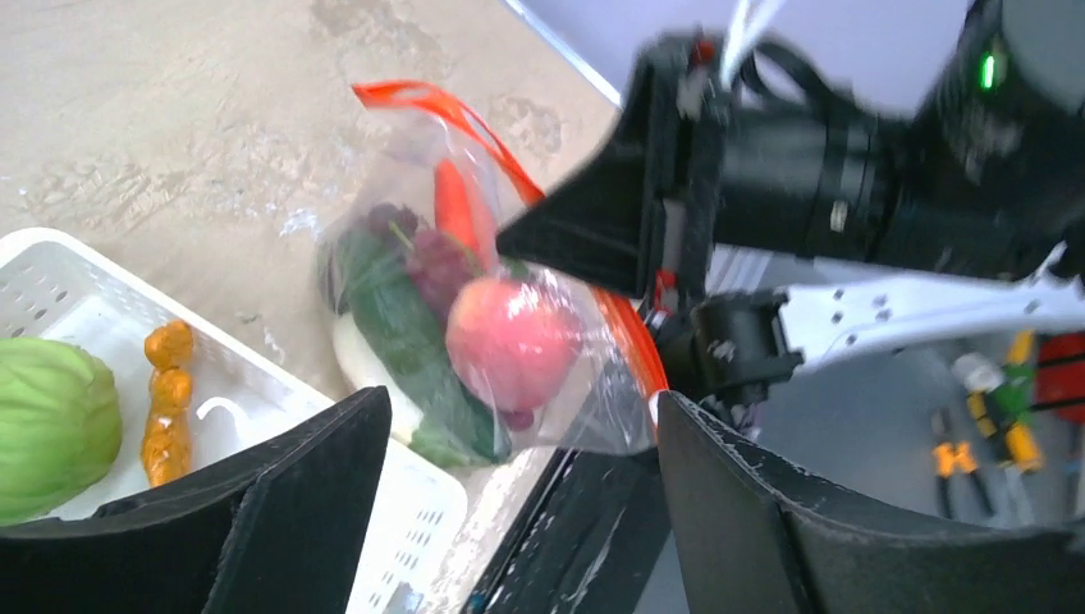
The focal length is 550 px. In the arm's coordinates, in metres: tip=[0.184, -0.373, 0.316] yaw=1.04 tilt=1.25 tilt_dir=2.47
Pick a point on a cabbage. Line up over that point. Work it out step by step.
Cabbage: pixel (62, 427)
Spot straight below the gripper: (379, 482)
Offset right in the image ≈ -0.168 m
Offset up in the image ≈ 0.013 m
Image right, in the arm's axes = (cos(yaw), sin(yaw)) = (cos(1.04), sin(1.04)) = (0.506, 0.862)
Image up, in the arm's axes = (-sin(yaw), cos(yaw)) = (-0.862, 0.506)
Move = offset right × image right + offset up × image up = -0.168 × (0.506, 0.862) + 0.013 × (-0.862, 0.506) = (-0.096, -0.138) m
New position = tip + move = (0.184, -0.373) + (-0.096, -0.138) = (0.088, -0.511) m
Distance to move = √((-0.096)² + (-0.138)²) = 0.168 m
Lined up already (within 0.02 m)? 0.168 ≥ 0.02, so no
